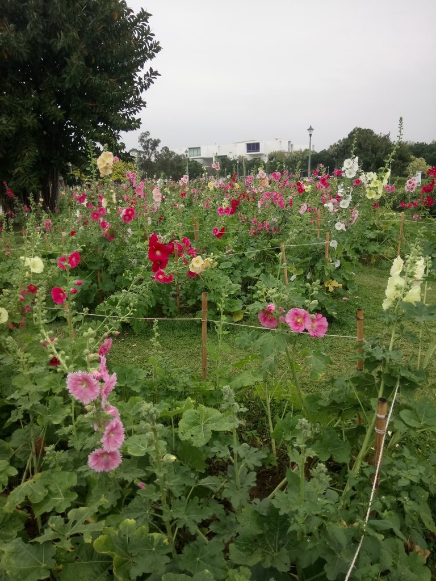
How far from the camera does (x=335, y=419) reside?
7.23ft

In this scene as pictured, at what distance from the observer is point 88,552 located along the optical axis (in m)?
1.45

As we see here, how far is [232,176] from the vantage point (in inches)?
391

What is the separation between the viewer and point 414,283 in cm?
175

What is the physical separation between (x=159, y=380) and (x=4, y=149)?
1076 centimetres

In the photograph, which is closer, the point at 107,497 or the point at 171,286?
the point at 107,497

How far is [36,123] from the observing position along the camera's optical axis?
34.7ft

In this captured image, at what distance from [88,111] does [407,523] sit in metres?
12.3

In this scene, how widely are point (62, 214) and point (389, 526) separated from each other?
28.8 ft

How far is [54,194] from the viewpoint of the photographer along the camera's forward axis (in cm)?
1359

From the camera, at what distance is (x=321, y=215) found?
6590mm

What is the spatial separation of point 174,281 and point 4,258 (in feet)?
7.10

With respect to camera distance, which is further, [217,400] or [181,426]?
[217,400]

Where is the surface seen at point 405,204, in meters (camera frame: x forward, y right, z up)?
(8.14, 3.69, 1.69)

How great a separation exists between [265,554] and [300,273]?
3.75 metres

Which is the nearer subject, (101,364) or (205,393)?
(101,364)

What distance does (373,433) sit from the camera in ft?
6.01

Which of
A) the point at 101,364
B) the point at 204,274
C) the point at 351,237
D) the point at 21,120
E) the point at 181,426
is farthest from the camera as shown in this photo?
the point at 21,120

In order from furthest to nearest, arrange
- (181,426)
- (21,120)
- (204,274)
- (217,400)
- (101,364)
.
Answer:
(21,120)
(204,274)
(217,400)
(181,426)
(101,364)

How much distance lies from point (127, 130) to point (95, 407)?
1240 cm

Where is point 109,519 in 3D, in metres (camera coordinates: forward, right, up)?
(1.52, -0.40, -0.84)

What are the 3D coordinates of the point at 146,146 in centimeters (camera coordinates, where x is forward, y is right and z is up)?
(4781, -824, 1664)

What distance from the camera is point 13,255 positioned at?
194 inches
